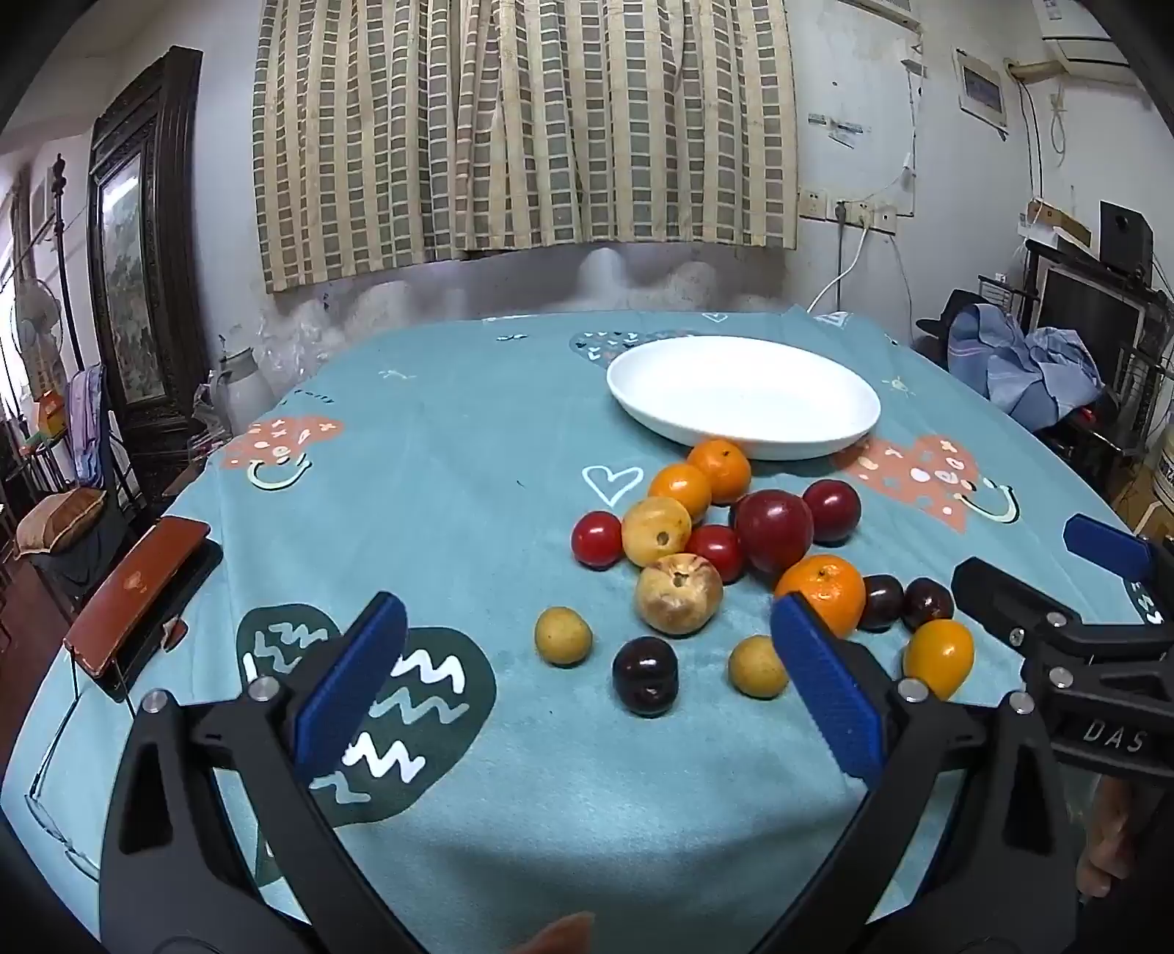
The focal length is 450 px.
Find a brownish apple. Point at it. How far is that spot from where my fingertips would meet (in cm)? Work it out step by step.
Where the fingertips would meet: at (585, 583), depth ≈ 13.1 cm
Brownish apple: at (679, 593), depth ≈ 19.8 cm
Ahead = object depth - fingertip depth = 19.8 - 13.1 = 6.7 cm
Right of the fingertips ≈ 4.3 cm
Down from the fingertips ≈ 2.4 cm
Distance = sqrt(ahead^2 + right^2 + down^2) = sqrt(6.7^2 + 4.3^2 + 2.4^2) = 8.3 cm
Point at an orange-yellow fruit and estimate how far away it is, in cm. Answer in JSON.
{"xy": [938, 659], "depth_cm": 13.9}
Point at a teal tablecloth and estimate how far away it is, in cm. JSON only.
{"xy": [456, 470], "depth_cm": 33.5}
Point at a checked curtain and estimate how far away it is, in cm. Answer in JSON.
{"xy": [514, 125], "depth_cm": 76.6}
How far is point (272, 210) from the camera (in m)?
0.895
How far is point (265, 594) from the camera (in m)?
0.211
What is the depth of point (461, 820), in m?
0.125
